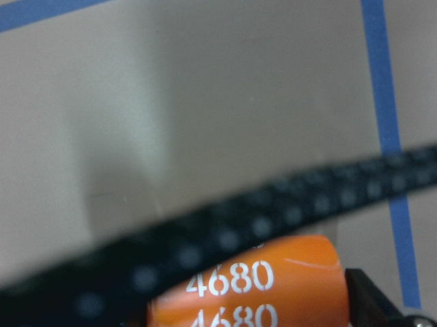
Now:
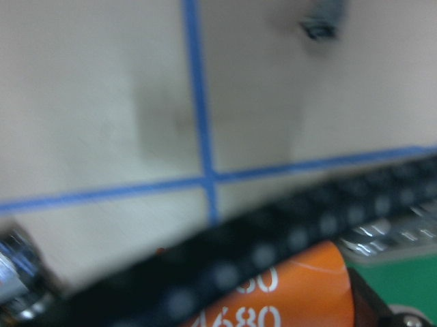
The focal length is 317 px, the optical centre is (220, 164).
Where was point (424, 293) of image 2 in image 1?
out of view
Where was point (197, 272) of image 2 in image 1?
moved
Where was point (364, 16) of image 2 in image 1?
out of view
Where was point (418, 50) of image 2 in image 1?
out of view
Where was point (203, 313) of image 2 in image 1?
on the gripper
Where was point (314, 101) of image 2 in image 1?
out of view
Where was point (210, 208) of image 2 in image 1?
out of view
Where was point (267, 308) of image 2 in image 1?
on the gripper
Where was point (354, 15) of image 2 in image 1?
out of view
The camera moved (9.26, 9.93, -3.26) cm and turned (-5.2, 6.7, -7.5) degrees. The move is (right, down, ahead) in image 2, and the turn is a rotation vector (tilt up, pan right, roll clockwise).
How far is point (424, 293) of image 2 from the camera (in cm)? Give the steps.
In image 1: out of view, so can't triangulate
Depth ≈ 22.8 cm
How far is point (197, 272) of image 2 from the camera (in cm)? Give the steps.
In image 1: it moved, so can't triangulate
Depth ≈ 14.8 cm
